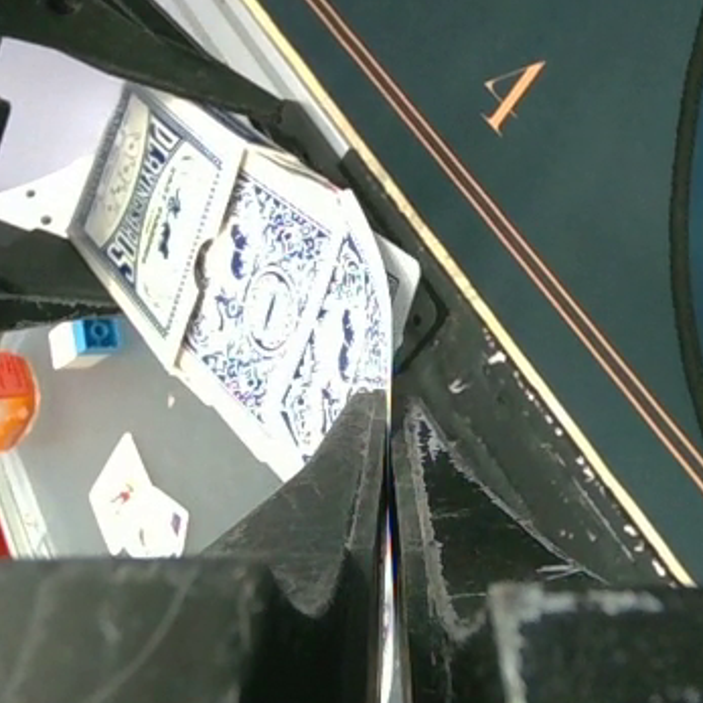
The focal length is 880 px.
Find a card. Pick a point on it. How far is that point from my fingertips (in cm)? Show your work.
Where the fingertips would meet: at (385, 459), depth: about 14.8 cm
Card: at (169, 159), depth: about 24.9 cm
Forward = object depth - fingertip depth = 24.9 - 14.8 = 10.1 cm
Right of the fingertips: about -6.3 cm
Down from the fingertips: about -6.7 cm
Distance = sqrt(forward^2 + right^2 + down^2) = sqrt(10.1^2 + (-6.3)^2 + (-6.7)^2) = 13.7 cm
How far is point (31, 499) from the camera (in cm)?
83.9
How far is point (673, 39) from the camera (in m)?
0.398
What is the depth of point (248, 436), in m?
0.218
